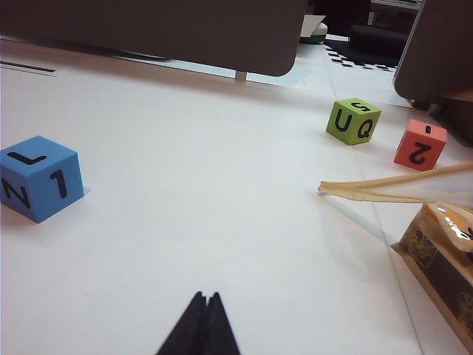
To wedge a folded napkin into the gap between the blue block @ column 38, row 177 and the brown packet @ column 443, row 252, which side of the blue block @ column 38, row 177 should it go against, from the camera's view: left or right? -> right
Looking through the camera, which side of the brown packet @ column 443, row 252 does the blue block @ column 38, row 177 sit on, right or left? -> left
